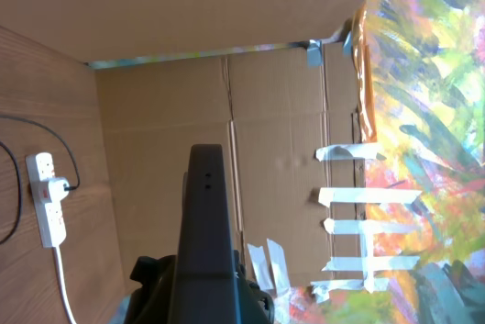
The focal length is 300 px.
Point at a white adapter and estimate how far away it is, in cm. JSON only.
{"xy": [48, 186], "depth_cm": 61.1}
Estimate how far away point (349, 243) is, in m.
1.008
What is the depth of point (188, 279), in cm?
7.3
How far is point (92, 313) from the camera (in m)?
0.828
